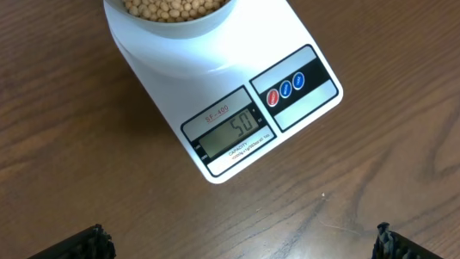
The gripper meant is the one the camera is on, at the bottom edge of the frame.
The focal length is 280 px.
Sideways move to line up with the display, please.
0.3 centimetres left.
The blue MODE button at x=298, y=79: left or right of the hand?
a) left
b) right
b
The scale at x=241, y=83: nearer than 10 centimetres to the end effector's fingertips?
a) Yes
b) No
b
